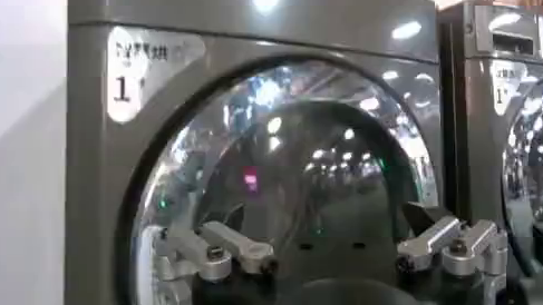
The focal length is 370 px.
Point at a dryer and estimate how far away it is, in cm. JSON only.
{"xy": [254, 99], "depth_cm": 55.9}
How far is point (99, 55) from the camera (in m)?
0.472
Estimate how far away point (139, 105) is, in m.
0.485
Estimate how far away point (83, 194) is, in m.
0.464
